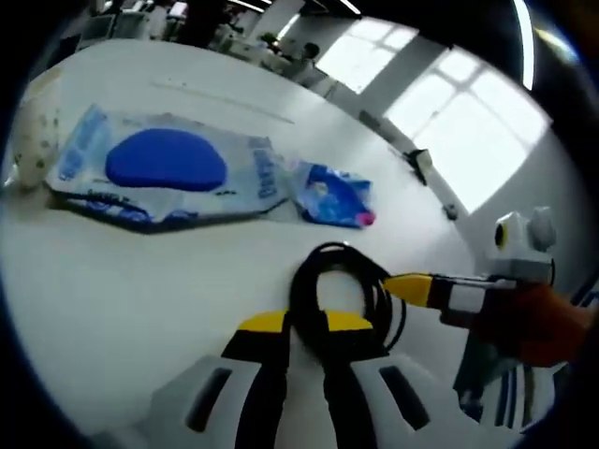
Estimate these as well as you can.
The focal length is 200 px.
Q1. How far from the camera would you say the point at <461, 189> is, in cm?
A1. About 166.4 centimetres from the camera.

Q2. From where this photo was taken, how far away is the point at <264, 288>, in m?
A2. That's 0.130 metres.

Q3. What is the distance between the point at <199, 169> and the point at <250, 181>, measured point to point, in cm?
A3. Just about 4.7 centimetres.

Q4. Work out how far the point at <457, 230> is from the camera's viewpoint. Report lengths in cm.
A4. About 111.6 centimetres.

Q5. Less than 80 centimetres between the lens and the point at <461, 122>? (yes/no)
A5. No.

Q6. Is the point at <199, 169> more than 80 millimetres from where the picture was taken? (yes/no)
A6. Yes.

